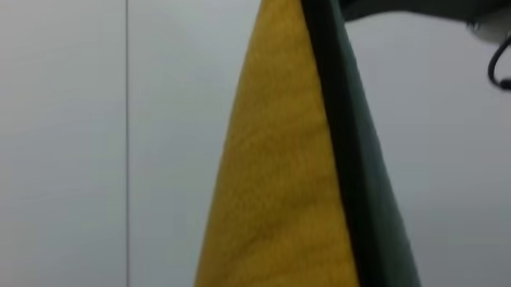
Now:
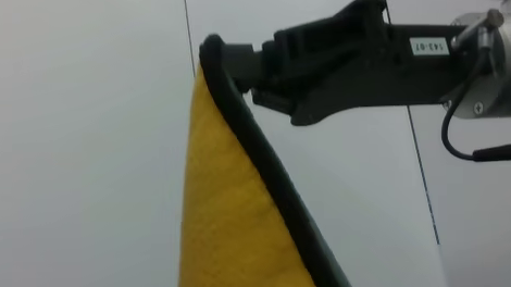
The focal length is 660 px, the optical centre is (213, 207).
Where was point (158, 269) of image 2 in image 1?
[64, 170]
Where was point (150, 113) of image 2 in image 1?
[76, 4]
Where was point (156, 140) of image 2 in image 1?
[78, 35]
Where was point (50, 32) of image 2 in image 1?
out of view
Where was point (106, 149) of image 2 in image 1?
[22, 33]
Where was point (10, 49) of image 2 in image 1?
out of view
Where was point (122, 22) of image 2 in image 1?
out of view
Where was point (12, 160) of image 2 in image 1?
out of view
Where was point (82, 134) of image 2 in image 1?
out of view
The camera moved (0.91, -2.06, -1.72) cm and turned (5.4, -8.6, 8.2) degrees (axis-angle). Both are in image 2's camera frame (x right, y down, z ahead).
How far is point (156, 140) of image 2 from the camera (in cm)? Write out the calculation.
In image 1: (78, 35)
Lens distortion: small
Without the rotation = (78, 35) rotated by (-5.4, 8.6, -8.2) degrees = (162, 116)
Parallax in y = 116 − 140 = -24 px
Pixels from centre = 116 − 207 = -91 px
Depth = (focal length × move down − pixels from centre × move ahead) ÷ parallax = (660 × (-2.06) − (-91) × (-1.72)) ÷ (-24) = (-1359.6 − 156.52) ÷ (-24) = -1516.12 ÷ (-24) = 63.2 cm
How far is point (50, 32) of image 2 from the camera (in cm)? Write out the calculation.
In image 1: out of view, so can't triangulate
Depth ≈ 59.7 cm
